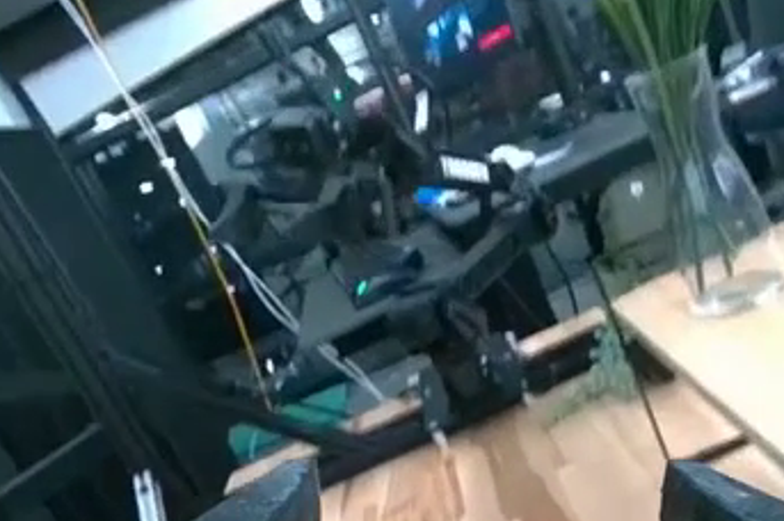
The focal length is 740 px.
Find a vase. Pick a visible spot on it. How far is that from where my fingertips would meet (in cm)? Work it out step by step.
Where the fingertips would meet: at (504, 483), depth ≈ 10.9 cm
Vase: at (716, 229), depth ≈ 41.4 cm
Ahead = object depth − fingertip depth = 41.4 − 10.9 = 30.5 cm
Right of the fingertips ≈ 14.8 cm
Down from the fingertips ≈ -9.0 cm
Straight-line distance = √(ahead² + right² + down²) = √(30.5² + 14.8² + (-9.0)²) = 35.1 cm
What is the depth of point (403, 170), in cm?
77.2
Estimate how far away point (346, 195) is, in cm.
63.7
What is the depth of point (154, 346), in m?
2.998
